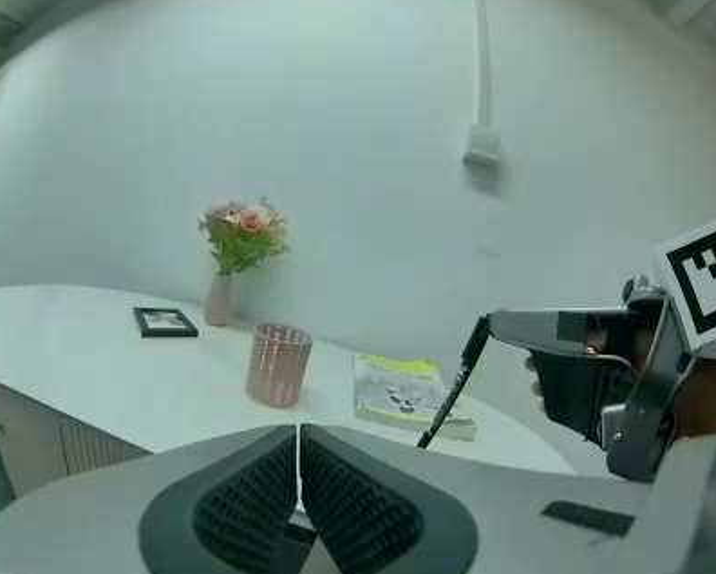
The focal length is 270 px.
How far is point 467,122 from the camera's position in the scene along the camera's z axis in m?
0.698

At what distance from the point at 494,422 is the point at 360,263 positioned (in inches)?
18.51

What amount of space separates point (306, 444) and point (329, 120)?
0.802 metres

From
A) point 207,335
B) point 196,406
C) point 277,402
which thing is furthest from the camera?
point 207,335

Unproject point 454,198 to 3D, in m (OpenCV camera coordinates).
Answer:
(0.258, -0.231, 0.708)

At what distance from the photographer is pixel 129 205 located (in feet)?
2.357

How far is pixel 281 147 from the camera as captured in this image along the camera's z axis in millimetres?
703

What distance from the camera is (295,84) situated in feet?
2.272

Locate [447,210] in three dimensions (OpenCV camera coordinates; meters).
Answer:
(0.237, -0.197, 0.710)

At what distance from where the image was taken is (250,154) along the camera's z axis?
70.5cm

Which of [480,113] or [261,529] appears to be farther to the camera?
[480,113]

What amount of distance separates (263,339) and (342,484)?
0.287 metres

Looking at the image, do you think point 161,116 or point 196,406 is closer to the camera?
point 196,406

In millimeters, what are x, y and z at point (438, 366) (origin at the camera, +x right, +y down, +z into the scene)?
(221, 212, 729)

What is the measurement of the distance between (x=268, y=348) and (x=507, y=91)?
3.084ft

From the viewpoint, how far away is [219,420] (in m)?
0.278

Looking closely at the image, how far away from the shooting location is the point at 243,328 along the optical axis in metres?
0.639

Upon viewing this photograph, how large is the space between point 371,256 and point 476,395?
1.582 ft

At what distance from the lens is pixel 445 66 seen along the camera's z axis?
68.9 centimetres

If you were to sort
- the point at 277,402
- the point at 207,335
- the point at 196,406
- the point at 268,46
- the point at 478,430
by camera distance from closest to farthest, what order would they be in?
the point at 196,406
the point at 277,402
the point at 478,430
the point at 207,335
the point at 268,46

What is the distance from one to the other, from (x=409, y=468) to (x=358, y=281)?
2.130ft

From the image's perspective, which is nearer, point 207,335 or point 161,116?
point 207,335

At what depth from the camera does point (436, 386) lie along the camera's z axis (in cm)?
55.2
